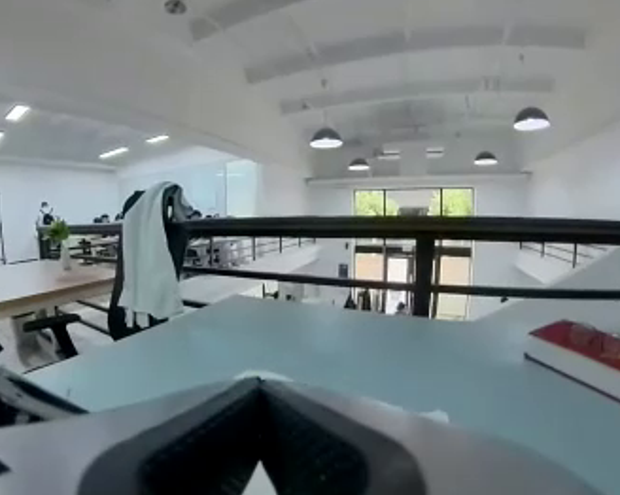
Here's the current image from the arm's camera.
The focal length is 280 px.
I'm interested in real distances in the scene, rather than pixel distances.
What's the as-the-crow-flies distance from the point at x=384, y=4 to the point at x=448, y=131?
Around 3.50m.
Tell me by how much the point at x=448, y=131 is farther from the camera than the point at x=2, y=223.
Around 2.38m.
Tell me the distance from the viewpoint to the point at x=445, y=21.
Around 3.23m.
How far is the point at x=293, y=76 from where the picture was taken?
Around 4.48m.
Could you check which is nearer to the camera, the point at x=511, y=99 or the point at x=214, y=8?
The point at x=214, y=8.
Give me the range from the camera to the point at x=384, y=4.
Around 2.97m.
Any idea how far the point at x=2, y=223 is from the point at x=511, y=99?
Around 9.64m.
